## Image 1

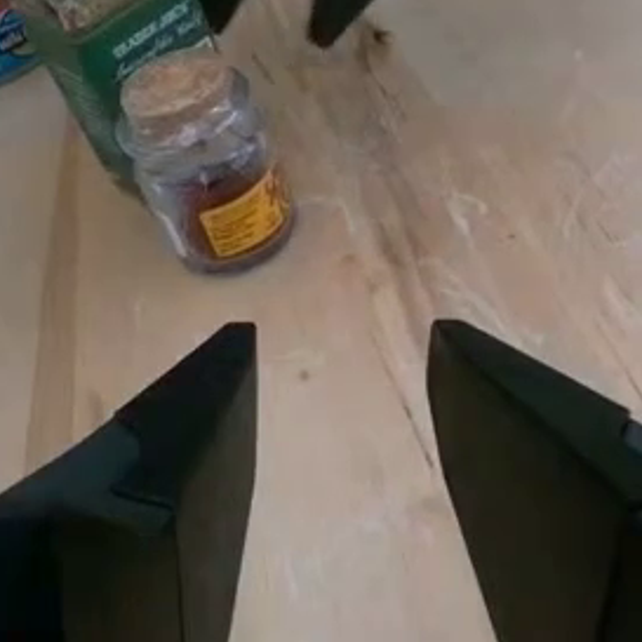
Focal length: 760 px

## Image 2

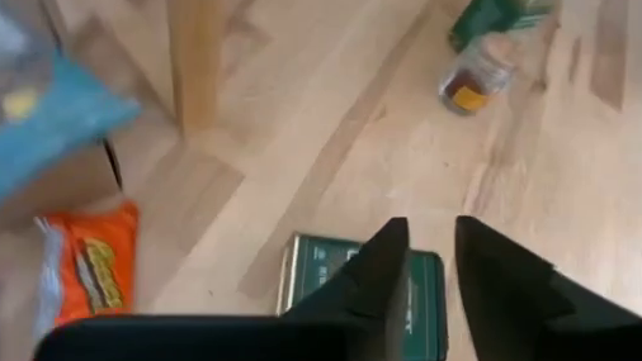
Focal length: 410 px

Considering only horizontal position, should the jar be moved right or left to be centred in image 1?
right

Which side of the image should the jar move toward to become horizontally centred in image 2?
left

